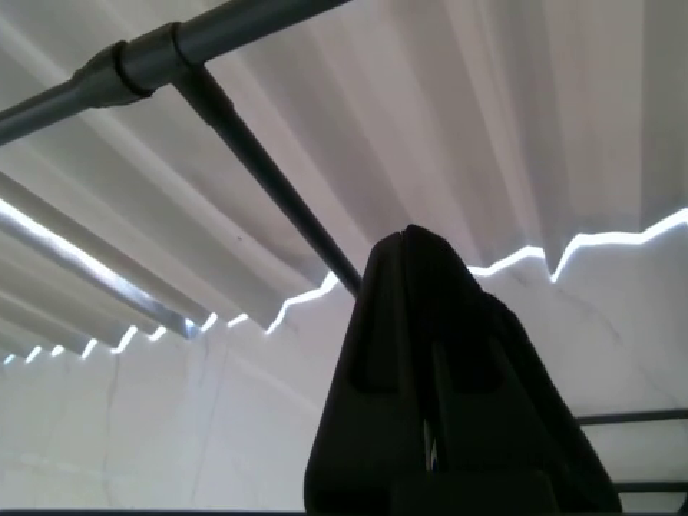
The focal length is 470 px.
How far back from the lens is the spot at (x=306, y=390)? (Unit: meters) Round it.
That's 1.37 m.
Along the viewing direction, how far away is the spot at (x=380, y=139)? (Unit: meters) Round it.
It's roughly 1.09 m from the lens.
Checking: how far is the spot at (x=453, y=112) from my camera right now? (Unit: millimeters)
Close to 1010 mm.
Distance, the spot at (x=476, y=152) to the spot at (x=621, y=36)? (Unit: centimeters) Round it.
Roughly 37 cm in a straight line.
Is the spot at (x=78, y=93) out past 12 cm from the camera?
yes
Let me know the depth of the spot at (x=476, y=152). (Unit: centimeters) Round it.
Estimated at 111 cm.
